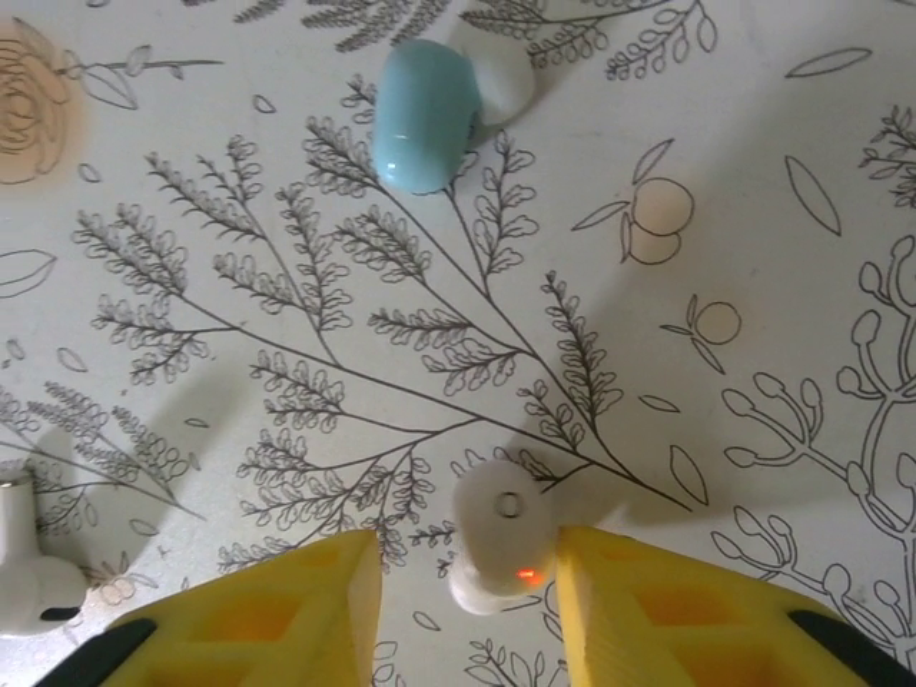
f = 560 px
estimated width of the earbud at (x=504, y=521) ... 1.6 cm
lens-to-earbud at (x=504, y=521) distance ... 9.0 cm
